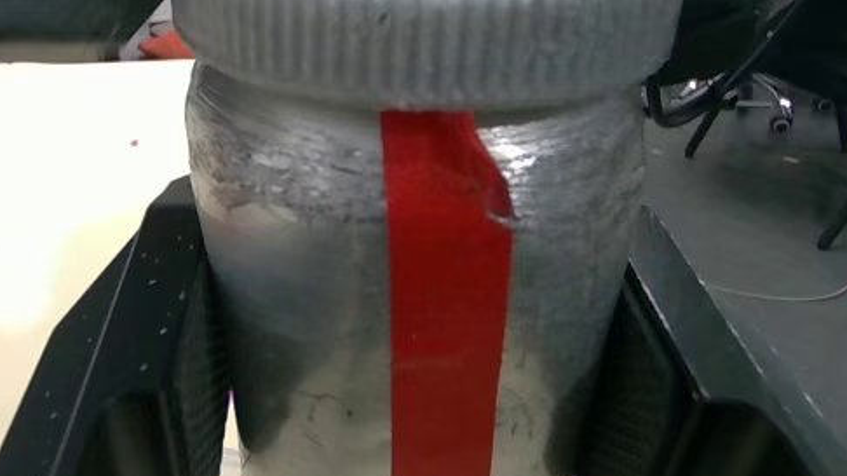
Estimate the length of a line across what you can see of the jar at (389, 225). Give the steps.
Physical size ~ 4.0 cm
Edge pixels: (201, 225), (630, 225)
Size in the image = 630 - 201 = 429 px
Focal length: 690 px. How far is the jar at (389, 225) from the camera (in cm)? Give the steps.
Distance from the camera = focal length * physical size / size in the image = 690 * 4.0 / 429 = 6.4 cm
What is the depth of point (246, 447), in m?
0.08
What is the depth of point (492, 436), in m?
0.07
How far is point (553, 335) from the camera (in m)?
0.06
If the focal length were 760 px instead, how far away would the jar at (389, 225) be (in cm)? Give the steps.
Distance from the camera = focal length * physical size / size in the image = 760 * 4.0 / 429 = 7.1 cm
